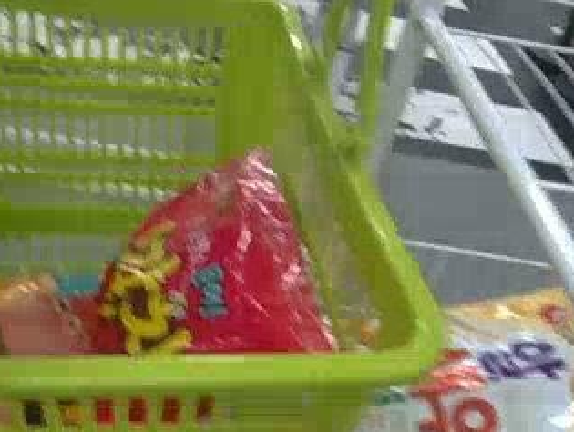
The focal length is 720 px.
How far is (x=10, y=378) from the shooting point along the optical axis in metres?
0.220

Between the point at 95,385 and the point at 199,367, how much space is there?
0.111ft

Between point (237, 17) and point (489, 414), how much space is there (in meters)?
0.316

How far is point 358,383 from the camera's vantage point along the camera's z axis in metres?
0.239

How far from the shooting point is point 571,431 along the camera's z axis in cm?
43.2

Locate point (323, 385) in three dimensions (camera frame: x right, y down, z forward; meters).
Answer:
(0.012, 0.057, 0.238)

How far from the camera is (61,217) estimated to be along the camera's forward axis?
1.792 ft

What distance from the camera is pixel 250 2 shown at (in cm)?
50.6

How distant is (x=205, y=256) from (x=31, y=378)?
165mm

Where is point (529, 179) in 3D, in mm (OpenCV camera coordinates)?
(97, -14, 296)

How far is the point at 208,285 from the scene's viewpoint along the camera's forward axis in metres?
0.372

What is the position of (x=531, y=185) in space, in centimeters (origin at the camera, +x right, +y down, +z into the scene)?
(9.7, -1.2, 29.3)

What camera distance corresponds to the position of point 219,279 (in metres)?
0.374

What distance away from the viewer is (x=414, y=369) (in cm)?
24.0

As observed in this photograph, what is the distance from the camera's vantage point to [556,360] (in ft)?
1.544
